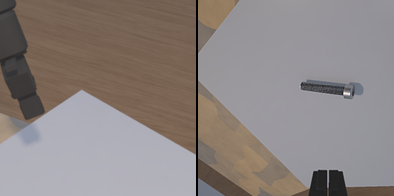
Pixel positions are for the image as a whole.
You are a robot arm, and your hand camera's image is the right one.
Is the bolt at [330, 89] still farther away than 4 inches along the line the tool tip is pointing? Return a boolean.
True
